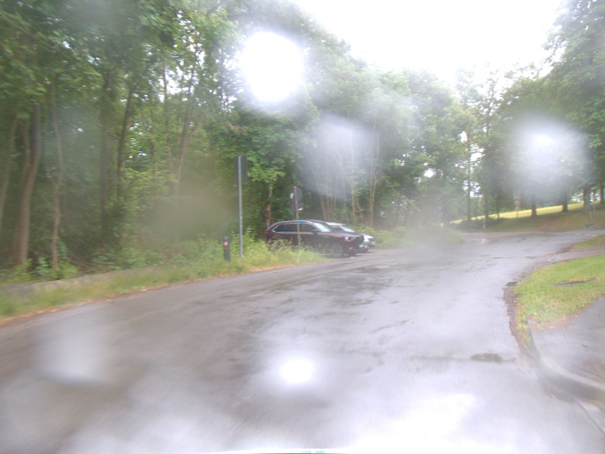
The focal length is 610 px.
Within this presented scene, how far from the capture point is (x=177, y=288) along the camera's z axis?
13611mm

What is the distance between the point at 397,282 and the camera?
14102mm

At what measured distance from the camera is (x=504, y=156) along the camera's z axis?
61580mm

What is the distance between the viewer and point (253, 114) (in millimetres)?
42503

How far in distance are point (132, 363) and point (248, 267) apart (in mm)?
11533

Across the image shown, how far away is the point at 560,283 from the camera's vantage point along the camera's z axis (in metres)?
12.6

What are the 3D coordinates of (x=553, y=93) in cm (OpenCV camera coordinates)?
(1132, -573, 2767)

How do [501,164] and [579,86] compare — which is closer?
[579,86]

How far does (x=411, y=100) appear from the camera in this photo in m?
51.6

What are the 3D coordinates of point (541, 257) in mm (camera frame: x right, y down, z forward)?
(8518, 1019, 21850)

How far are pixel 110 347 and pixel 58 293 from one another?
4.43 metres

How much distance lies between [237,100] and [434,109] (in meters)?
21.0

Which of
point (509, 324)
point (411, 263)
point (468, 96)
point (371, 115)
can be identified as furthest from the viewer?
point (468, 96)

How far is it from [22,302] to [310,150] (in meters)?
41.8

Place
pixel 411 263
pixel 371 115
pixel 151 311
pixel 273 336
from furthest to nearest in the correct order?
pixel 371 115, pixel 411 263, pixel 151 311, pixel 273 336

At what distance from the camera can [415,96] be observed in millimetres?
51151

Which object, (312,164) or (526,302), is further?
(312,164)

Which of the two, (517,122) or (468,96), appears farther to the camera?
(468,96)

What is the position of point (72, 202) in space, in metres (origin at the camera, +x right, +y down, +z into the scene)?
(-10.91, -1.09, 28.78)

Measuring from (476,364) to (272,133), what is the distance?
36144 millimetres

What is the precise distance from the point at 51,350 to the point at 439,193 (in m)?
73.0

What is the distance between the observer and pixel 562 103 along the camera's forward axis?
26970mm

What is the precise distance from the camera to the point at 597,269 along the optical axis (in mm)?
14136
